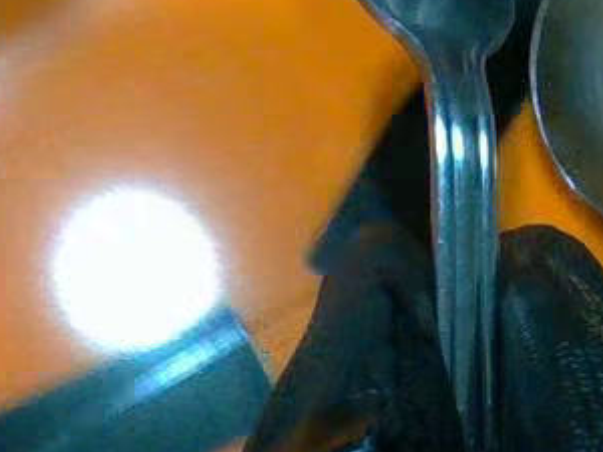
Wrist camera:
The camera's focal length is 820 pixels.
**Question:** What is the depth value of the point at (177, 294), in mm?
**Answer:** It's 116 mm away.

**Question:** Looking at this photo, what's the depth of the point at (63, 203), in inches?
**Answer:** 4.7 in.

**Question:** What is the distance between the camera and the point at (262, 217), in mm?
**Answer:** Maybe 120 mm.

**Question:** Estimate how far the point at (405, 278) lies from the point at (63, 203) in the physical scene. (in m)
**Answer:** I'd say 0.061 m.

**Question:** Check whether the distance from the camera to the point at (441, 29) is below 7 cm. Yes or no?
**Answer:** No.

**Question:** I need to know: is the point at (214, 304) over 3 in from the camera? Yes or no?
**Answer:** Yes.

